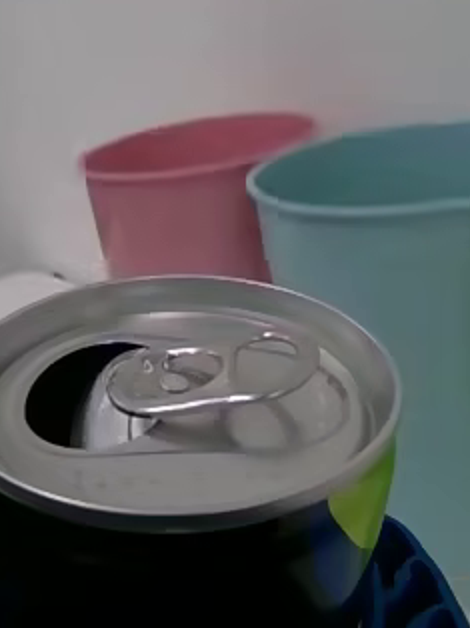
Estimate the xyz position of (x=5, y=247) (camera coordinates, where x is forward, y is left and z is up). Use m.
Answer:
(1.032, 0.308, 0.090)

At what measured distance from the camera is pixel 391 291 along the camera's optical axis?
1.142 feet

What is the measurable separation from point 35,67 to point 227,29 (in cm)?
30.0

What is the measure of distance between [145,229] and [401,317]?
18.2cm

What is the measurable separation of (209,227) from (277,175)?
0.167 feet

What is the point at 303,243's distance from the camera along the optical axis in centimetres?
36.1

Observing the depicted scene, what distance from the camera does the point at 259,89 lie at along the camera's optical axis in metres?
0.59

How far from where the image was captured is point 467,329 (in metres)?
0.35

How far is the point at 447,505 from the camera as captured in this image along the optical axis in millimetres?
395

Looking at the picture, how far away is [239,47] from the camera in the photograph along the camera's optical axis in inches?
23.01

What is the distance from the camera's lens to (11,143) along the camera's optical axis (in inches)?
35.60

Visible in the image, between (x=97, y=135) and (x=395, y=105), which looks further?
(x=97, y=135)

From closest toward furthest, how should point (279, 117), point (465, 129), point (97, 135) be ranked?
point (465, 129) → point (279, 117) → point (97, 135)

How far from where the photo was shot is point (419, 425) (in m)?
0.38

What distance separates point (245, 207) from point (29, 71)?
1.518ft

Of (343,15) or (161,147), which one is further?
(161,147)

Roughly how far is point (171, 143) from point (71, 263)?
0.36 metres

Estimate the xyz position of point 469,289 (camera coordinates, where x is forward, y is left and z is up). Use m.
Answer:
(0.343, -0.099, 0.011)

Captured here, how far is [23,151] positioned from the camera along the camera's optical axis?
2.922 feet

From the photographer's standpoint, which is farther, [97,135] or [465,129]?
[97,135]

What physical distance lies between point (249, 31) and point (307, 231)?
0.900 feet

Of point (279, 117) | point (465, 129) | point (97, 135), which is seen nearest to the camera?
point (465, 129)

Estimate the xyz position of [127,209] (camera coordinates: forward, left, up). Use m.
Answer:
(0.470, 0.065, 0.064)
